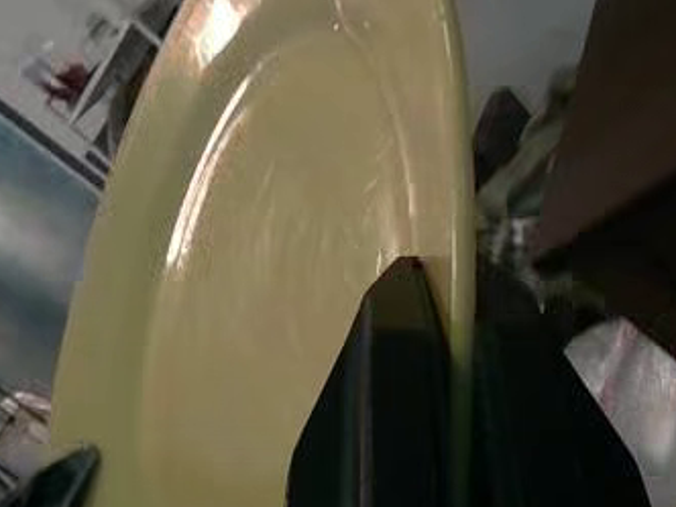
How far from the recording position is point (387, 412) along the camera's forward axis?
73 millimetres

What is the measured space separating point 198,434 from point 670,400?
33.33 inches

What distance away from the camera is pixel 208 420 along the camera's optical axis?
18.4 cm

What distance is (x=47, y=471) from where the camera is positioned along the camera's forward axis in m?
0.232

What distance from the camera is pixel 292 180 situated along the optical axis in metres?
0.169

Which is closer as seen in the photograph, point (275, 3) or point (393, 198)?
point (393, 198)

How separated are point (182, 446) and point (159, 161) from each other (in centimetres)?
7.7

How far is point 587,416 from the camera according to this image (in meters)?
0.079

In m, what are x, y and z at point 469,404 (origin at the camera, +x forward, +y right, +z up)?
(0.080, 0.012, -0.014)

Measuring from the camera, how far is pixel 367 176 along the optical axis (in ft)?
0.469

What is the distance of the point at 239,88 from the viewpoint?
0.206m

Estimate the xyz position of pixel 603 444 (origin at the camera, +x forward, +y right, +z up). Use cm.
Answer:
(7.6, 2.4, -1.7)

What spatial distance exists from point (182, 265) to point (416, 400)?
0.148m

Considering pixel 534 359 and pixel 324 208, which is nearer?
pixel 534 359

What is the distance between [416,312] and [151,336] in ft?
0.486

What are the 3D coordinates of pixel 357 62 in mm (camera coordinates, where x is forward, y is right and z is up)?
(152, 3, 36)

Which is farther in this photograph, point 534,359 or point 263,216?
point 263,216

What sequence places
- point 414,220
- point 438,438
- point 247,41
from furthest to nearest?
point 247,41, point 414,220, point 438,438

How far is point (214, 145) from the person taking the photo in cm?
21.3

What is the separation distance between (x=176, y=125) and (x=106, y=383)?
7.1 cm

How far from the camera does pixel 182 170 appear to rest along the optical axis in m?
0.221

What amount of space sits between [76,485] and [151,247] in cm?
6.6

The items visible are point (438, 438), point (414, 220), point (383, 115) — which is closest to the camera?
point (438, 438)
